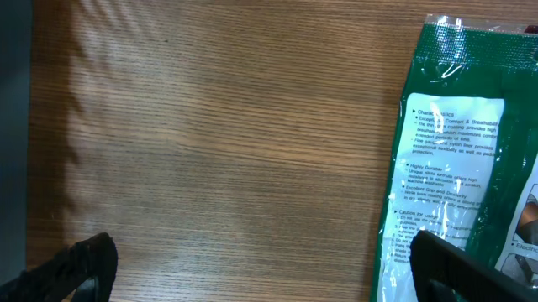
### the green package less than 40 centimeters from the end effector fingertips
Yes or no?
yes

